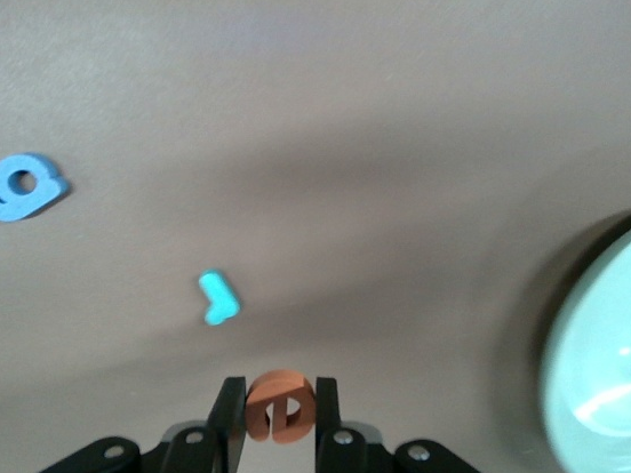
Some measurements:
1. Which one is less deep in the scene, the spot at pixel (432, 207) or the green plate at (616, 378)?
The spot at pixel (432, 207).
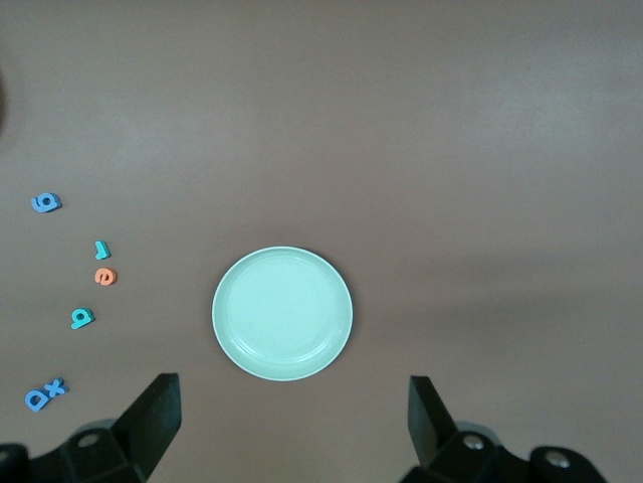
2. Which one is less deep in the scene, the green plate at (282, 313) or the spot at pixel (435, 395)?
The spot at pixel (435, 395).
